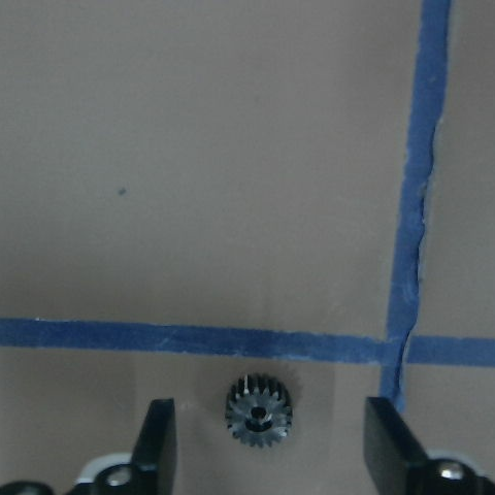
Input: tool tip to the toothed twin gear, in tool frame
Reply in plain English.
Output: To get to the toothed twin gear: 0.3 cm to the left, 0.3 cm up and 0.1 cm back.
